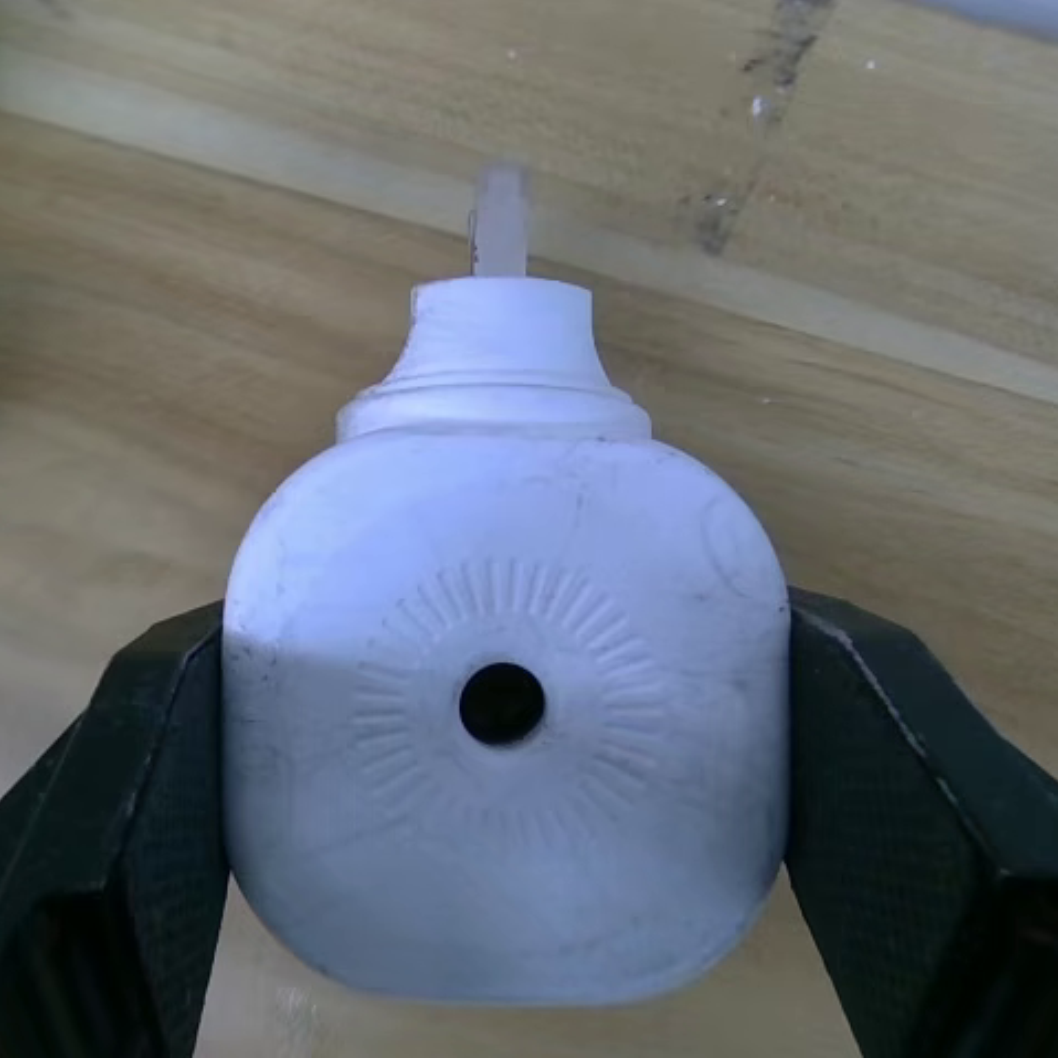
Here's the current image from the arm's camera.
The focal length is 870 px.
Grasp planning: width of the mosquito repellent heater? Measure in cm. 5.5
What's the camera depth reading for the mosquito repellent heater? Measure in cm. 8.6
